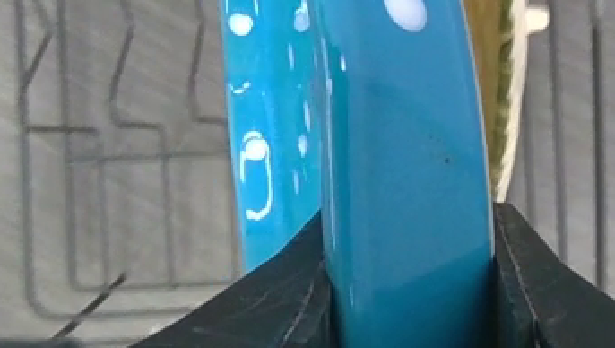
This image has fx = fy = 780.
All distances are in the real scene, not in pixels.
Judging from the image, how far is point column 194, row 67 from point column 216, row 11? I get 3.0 centimetres.
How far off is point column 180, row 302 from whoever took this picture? Looks like 40.9 centimetres.
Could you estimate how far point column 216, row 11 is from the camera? 39.8 centimetres, roughly.
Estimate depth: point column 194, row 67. Somewhere near 40.0 centimetres.
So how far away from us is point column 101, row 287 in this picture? Around 41.3 centimetres.
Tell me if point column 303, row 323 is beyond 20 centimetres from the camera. no
